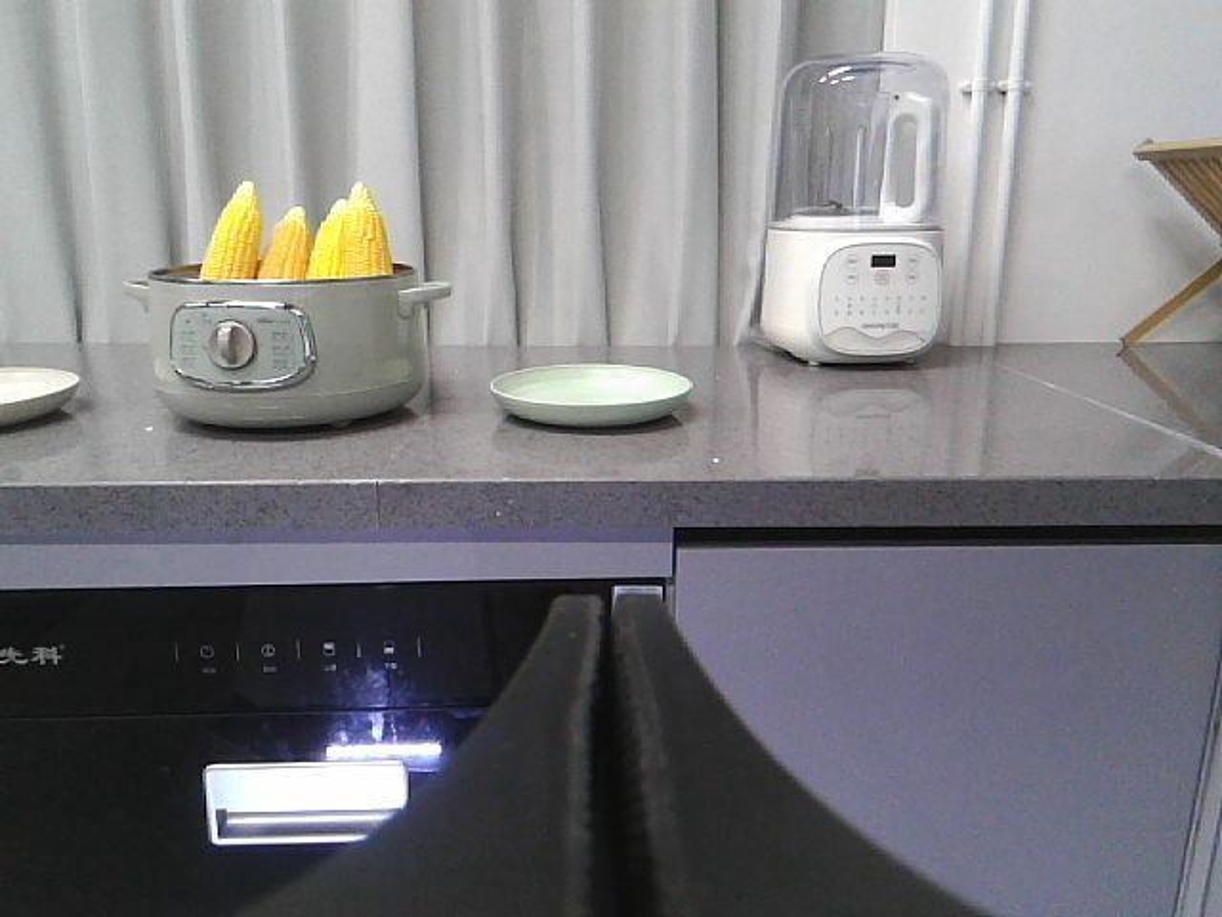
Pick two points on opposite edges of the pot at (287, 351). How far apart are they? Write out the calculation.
Real span ≈ 12.0 cm
Opposite edges: (287, 280), (288, 424)
Span in pixels = sqrt((288 - 287)^2 + (424 - 280)^2) = 144 px
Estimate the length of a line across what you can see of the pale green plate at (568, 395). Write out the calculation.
Real span ≈ 17.8 cm
Opposite edges: (493, 395), (688, 395)
Span in pixels = 688 - 493 = 195 px
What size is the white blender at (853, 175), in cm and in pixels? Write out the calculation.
Real span ≈ 35.6 cm
Opposite edges: (849, 361), (857, 55)
Span in pixels = sqrt((857 - 849)^2 + (361 - 55)^2) = 306 px
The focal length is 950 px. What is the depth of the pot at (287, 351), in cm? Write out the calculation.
Depth = focal length * real span / span in pixels = 950 * 12.0 / 144 = 79.2 cm
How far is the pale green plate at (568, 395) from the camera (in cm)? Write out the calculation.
Depth = focal length * real span / span in pixels = 950 * 17.8 / 195 = 86.7 cm
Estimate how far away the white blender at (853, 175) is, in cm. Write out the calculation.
Depth = focal length * real span / span in pixels = 950 * 35.6 / 306 = 110.5 cm
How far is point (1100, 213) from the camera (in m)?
1.304
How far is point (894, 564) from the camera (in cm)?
74.2
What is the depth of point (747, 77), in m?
1.251
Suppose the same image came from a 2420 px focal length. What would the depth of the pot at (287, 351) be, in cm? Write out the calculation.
Depth = focal length * real span / span in pixels = 2420 * 12.0 / 144 = 201.7 cm
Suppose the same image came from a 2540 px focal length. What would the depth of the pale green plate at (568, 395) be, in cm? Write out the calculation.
Depth = focal length * real span / span in pixels = 2540 * 17.8 / 195 = 231.9 cm
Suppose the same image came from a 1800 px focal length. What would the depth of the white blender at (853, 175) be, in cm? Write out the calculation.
Depth = focal length * real span / span in pixels = 1800 * 35.6 / 306 = 209.4 cm
